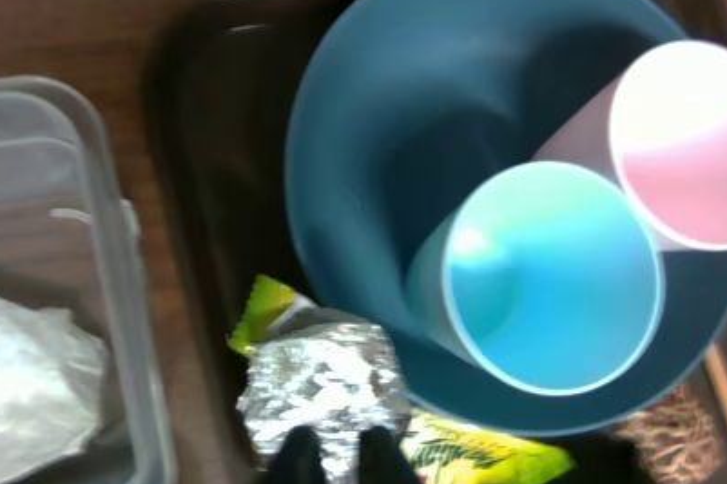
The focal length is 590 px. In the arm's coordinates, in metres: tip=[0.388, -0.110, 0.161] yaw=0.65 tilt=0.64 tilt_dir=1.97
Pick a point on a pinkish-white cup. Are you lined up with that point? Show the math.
Pinkish-white cup: pixel (686, 135)
Going straight down, the gripper lands at: (278, 393)
Error right in the image ≈ 0.153 m
Error up in the image ≈ 0.099 m
Image right, in the arm's axes = (cos(yaw), sin(yaw)) = (cos(0.65), sin(0.65)) = (0.796, 0.605)
Image up, in the arm's axes = (-sin(yaw), cos(yaw)) = (-0.605, 0.796)
Move = error right * image right + error up * image up = 0.153 * (0.796, 0.605) + 0.099 * (-0.605, 0.796) = (0.062, 0.171) m
New position = tip + move = (0.388, -0.110) + (0.062, 0.171) = (0.450, 0.061) m
Distance to move = sqrt(0.062^2 + 0.171^2) = 0.182 m
Lined up (within 0.02 m)? 0.182 >= 0.02, so no
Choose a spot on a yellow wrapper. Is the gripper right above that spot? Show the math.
Yellow wrapper: pixel (475, 464)
Going straight down, the gripper lands at: (278, 393)
Error right in the image ≈ 0.087 m
Error up in the image ≈ -0.032 m
Image right, in the arm's axes = (cos(yaw), sin(yaw)) = (cos(0.65), sin(0.65)) = (0.796, 0.605)
Image up, in the arm's axes = (-sin(yaw), cos(yaw)) = (-0.605, 0.796)
Move = error right * image right + error up * image up = 0.087 * (0.796, 0.605) + (-0.032) * (-0.605, 0.796) = (0.089, 0.027) m
New position = tip + move = (0.388, -0.110) + (0.089, 0.027) = (0.477, -0.083) m
Distance to move = sqrt(0.089^2 + 0.027^2) = 0.093 m
Lined up (within 0.02 m)? 0.093 >= 0.02, so no
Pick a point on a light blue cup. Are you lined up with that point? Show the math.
Light blue cup: pixel (537, 267)
Going straight down, the gripper lands at: (278, 393)
Error right in the image ≈ 0.114 m
Error up in the image ≈ 0.051 m
Image right, in the arm's axes = (cos(yaw), sin(yaw)) = (cos(0.65), sin(0.65)) = (0.796, 0.605)
Image up, in the arm's axes = (-sin(yaw), cos(yaw)) = (-0.605, 0.796)
Move = error right * image right + error up * image up = 0.114 * (0.796, 0.605) + 0.051 * (-0.605, 0.796) = (0.060, 0.110) m
New position = tip + move = (0.388, -0.110) + (0.060, 0.110) = (0.448, 0.000) m
Distance to move = sqrt(0.060^2 + 0.110^2) = 0.125 m
Lined up (within 0.02 m)? 0.125 >= 0.02, so no
